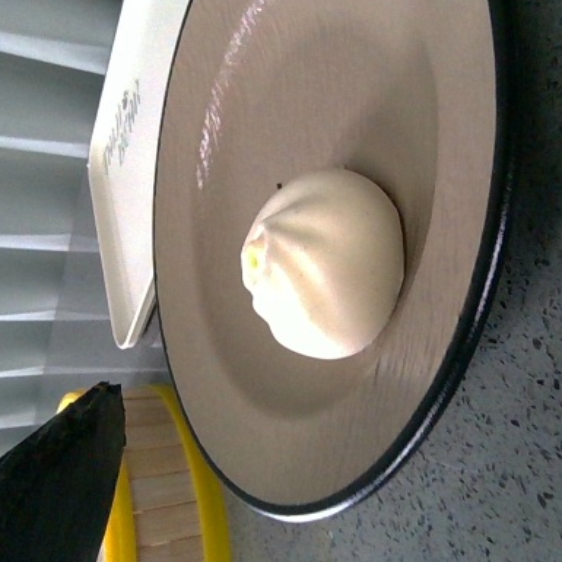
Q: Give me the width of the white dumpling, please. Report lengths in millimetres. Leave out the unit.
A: 47
